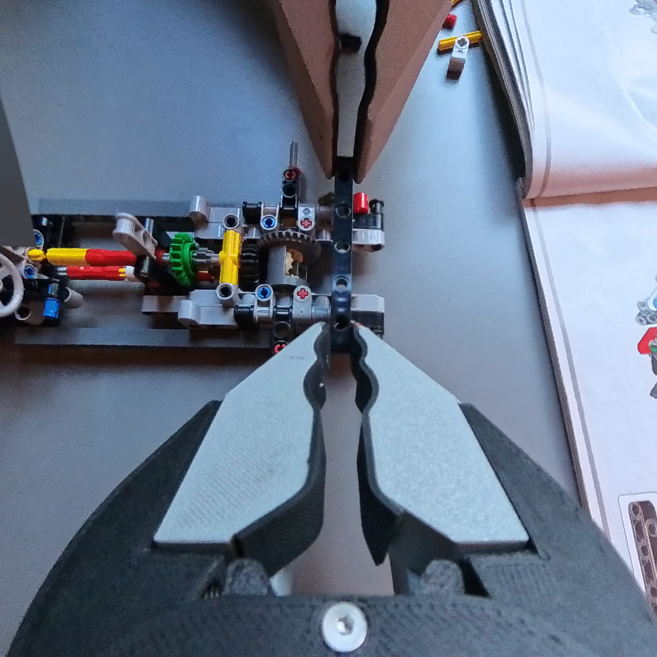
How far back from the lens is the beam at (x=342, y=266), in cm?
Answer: 15.3 cm
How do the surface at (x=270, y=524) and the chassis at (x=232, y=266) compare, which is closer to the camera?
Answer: the surface at (x=270, y=524)
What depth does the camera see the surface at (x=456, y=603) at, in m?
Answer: 0.048 m
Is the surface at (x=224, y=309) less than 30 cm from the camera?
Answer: yes
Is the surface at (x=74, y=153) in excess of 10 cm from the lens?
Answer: yes
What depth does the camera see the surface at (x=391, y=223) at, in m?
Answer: 0.196 m
